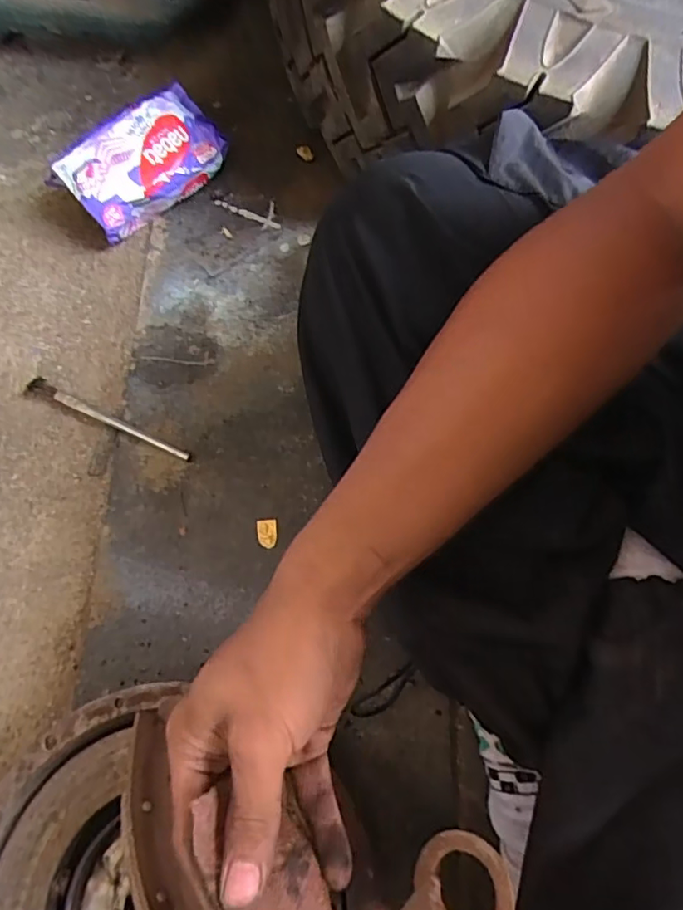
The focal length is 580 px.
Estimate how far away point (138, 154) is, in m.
0.544
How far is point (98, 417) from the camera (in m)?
0.516
